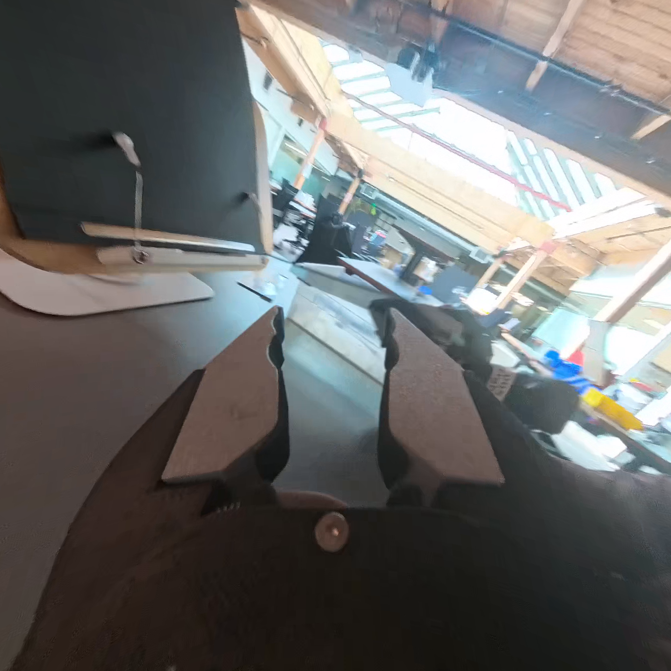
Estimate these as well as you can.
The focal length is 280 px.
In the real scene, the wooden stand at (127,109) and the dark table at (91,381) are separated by 0.21 m, point to point.
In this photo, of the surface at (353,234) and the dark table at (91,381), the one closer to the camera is the dark table at (91,381).
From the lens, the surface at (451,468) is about 0.06 m away.
